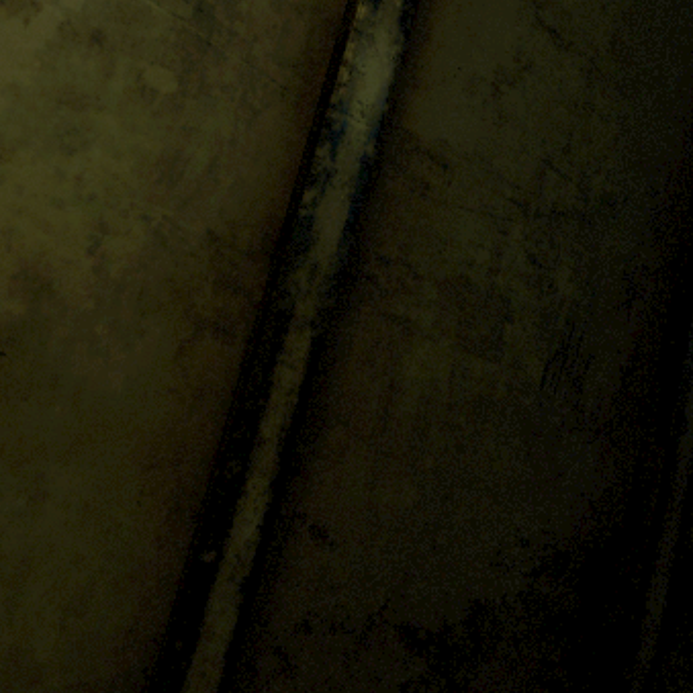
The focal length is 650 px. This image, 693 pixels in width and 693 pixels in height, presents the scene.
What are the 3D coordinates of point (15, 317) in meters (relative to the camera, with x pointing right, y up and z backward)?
(-0.62, 0.06, -1.20)

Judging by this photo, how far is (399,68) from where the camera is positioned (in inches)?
54.3

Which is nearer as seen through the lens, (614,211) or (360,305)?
(360,305)

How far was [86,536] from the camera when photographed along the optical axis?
4.28ft

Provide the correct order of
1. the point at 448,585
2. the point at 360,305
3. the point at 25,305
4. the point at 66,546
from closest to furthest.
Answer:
1. the point at 25,305
2. the point at 66,546
3. the point at 360,305
4. the point at 448,585

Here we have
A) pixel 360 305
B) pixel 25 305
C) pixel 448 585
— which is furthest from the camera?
pixel 448 585

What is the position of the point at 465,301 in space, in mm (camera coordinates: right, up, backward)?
(285, 117, -1610)

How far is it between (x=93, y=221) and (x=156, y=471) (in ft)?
1.69

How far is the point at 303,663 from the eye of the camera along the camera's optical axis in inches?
60.4

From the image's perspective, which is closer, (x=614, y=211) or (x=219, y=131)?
(x=219, y=131)

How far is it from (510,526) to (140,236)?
1.14 meters

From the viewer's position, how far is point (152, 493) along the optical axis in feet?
4.42

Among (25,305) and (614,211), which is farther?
(614,211)

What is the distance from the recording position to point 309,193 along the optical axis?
133 centimetres

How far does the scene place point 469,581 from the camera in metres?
1.70

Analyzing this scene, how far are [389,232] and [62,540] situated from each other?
93cm

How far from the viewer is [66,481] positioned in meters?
1.27

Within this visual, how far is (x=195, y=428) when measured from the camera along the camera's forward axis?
4.49 feet

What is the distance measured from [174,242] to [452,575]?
103 centimetres

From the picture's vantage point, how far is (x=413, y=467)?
62.9 inches

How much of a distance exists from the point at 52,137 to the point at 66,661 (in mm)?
1002

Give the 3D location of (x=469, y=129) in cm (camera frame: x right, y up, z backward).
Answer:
(30, 53, -156)

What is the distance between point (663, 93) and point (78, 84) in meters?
1.56
